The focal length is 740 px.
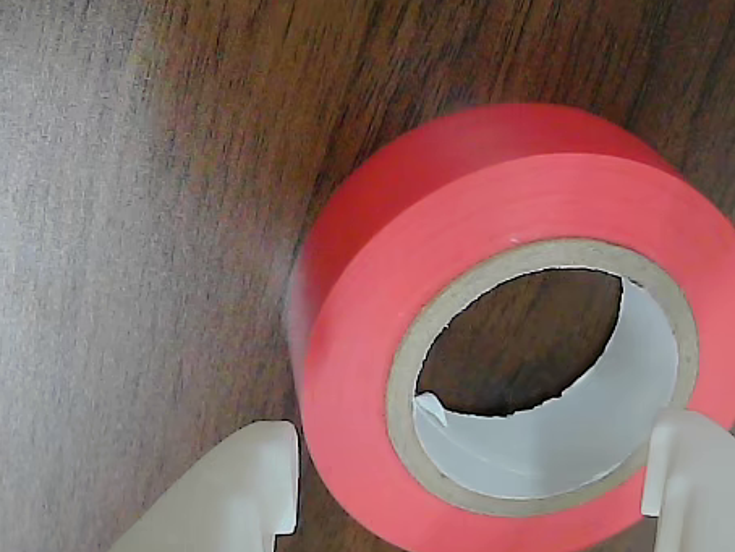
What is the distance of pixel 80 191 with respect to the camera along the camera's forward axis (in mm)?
154

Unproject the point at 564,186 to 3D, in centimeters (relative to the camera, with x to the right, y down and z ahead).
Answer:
(3.5, -1.6, 12.7)

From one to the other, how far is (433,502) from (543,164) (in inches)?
2.95

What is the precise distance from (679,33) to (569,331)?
0.263 ft

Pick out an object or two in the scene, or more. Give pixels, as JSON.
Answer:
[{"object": "tape", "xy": [394, 329]}]

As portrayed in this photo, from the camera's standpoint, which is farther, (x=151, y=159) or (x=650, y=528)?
(x=650, y=528)

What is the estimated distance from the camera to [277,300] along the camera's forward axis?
0.566ft

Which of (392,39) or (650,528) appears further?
(650,528)

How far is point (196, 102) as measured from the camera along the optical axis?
0.15m

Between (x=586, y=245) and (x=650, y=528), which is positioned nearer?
(x=586, y=245)

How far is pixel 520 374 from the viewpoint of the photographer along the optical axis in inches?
7.42

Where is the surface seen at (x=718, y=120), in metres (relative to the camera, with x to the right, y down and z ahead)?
(0.089, -0.038, 0.169)

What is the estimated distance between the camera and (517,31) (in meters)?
0.15

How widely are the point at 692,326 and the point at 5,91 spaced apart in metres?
0.16

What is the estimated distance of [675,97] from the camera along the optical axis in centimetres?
16.5

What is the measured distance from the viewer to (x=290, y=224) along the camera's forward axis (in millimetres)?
165

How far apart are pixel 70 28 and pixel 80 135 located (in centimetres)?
2.4

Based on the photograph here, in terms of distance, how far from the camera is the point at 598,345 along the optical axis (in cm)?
18.8
